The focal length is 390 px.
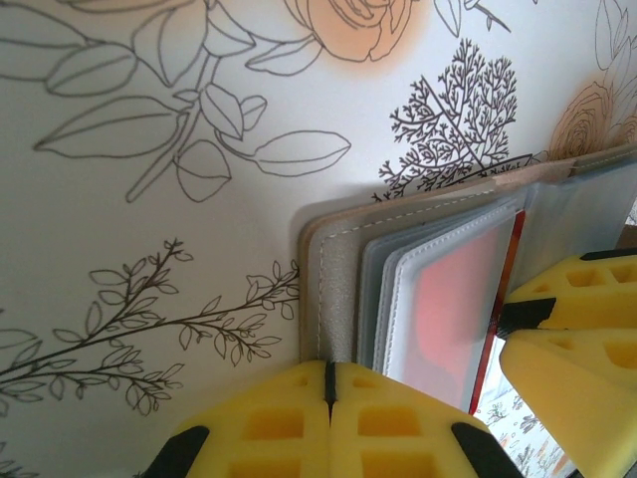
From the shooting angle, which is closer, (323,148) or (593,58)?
(323,148)

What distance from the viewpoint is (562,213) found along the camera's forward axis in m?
0.132

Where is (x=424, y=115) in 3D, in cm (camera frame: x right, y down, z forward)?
(2.3, -2.7, 8.5)

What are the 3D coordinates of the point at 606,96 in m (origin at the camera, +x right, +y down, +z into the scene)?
(0.097, -0.049, 0.131)

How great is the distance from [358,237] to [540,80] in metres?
0.071

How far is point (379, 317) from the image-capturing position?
9.1 centimetres

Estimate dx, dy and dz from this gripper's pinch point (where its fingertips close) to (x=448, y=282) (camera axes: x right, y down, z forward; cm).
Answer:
(3.1, -2.3, 0.7)

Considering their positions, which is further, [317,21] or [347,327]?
[347,327]

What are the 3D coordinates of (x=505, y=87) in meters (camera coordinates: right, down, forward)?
(0.046, -0.039, 0.097)

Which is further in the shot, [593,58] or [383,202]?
[593,58]

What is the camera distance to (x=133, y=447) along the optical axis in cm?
7.4

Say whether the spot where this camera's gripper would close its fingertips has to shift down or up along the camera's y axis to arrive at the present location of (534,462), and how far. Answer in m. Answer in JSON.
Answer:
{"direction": "down", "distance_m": 0.136}

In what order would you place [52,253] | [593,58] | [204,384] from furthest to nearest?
[593,58]
[204,384]
[52,253]

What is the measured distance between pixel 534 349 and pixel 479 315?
18mm

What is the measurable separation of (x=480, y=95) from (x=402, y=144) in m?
0.026

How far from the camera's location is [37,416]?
2.42 inches

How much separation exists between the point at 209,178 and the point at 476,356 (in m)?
0.109

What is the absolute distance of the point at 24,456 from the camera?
6.3cm

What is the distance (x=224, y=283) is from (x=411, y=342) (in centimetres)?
5.3

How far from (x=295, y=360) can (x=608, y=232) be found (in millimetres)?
150

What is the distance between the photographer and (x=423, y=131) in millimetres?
87

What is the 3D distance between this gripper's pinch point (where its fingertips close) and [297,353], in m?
0.011

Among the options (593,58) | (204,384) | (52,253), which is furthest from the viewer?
(593,58)

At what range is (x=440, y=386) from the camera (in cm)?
12.2

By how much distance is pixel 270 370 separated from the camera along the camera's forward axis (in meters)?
0.088

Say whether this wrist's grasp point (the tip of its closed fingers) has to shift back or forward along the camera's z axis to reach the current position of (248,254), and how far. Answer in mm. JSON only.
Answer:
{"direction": "back", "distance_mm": 21}

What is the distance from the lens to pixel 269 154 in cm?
6.7
